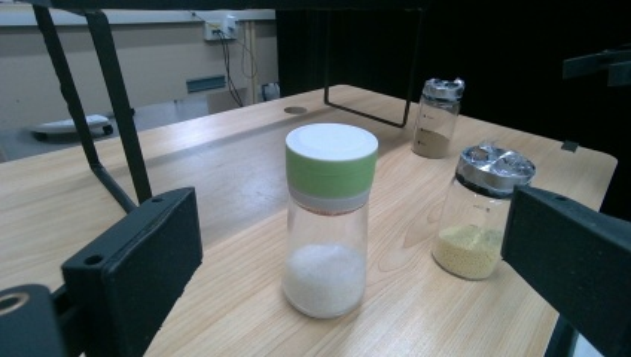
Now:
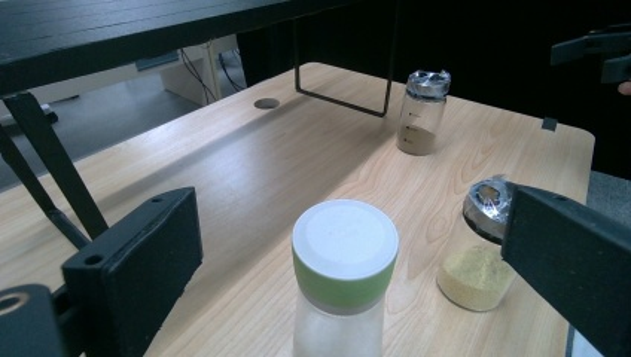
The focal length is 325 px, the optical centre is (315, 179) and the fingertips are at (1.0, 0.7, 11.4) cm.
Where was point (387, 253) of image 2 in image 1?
[368, 148]
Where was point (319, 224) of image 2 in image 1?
[310, 132]
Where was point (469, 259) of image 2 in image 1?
[464, 230]
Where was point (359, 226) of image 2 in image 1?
[346, 136]
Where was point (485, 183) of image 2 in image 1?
[478, 146]
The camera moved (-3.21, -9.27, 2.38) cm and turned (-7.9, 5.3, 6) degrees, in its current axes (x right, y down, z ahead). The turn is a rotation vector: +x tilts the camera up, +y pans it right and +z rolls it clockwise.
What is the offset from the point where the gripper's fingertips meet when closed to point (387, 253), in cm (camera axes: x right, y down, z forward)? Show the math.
In image 1: (368, 148)
Lens distortion: small
Corrected for the turn = (368, 148) rotated by (7.9, -5.3, -6) degrees = (332, 99)
Disparity in y = 99 - 253 = -154 px
Pixels from centre = 99 - 179 = -80 px
Depth = (focal length · move down - pixels from centre · move ahead) / disparity = (325 · (-9.27) - (-80) · 2.38) / (-154) = (-3012.75 - (-190.4)) / (-154) = -2822.35 / (-154) = 18.3 cm
Right of the camera = (x - centre x) · depth / focal length = (387 - 315) · 18.3 / 325 = 4.1 cm
Down from the camera = (y - centre y) · depth / focal length = (253 - 179) · 18.3 / 325 = 4.2 cm
Offset = (right, down, depth) - fingertips = (4.1, 4.2, 18.3) - (1.0, 0.7, 11.4) = (3.1, 3.5, 6.9) cm
Between the fingers? no
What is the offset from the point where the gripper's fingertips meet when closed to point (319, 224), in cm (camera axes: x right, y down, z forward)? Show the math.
In image 1: (310, 132)
Lens distortion: small
Corrected for the turn = (310, 132) rotated by (7.9, -5.3, -6) degrees = (272, 87)
Disparity in y = 87 - 224 = -137 px
Pixels from centre = 87 - 179 = -92 px
Depth = (focal length · move down - pixels from centre · move ahead) / disparity = (325 · (-9.27) - (-92) · 2.38) / (-137) = (-3012.75 - (-218.96)) / (-137) = -2793.79 / (-137) = 20.4 cm
Right of the camera = (x - centre x) · depth / focal length = (319 - 315) · 20.4 / 325 = 0.3 cm
Down from the camera = (y - centre y) · depth / focal length = (224 - 179) · 20.4 / 325 = 2.8 cm
Offset = (right, down, depth) - fingertips = (0.3, 2.8, 20.4) - (1.0, 0.7, 11.4) = (-0.7, 2.1, 9.0) cm
Between the fingers? no
